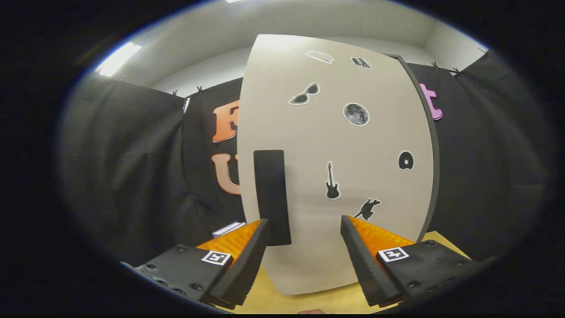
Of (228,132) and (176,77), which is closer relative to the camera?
(228,132)

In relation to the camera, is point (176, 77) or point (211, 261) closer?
point (211, 261)

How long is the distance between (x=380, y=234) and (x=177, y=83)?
2905 mm

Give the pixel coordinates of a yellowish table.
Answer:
(290, 301)

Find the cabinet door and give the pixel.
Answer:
(336, 141)

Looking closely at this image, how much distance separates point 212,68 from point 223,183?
1.961 meters

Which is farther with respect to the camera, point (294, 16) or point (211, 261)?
point (294, 16)

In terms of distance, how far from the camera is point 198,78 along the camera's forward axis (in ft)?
6.413

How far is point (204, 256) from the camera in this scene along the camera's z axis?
78 mm

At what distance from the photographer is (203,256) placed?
0.254 feet

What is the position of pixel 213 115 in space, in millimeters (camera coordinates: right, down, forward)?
(-474, -282, 999)

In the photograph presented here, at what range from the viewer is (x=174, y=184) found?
929 millimetres

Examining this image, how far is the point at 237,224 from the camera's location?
2.183ft

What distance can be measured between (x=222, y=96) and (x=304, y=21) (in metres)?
1.719

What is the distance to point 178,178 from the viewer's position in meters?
0.950

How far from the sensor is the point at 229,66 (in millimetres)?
1939

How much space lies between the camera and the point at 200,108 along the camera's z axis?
107.4 cm

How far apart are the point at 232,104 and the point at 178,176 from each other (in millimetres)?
624

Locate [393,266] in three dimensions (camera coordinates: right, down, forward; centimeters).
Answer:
(5.8, 6.1, 5.7)
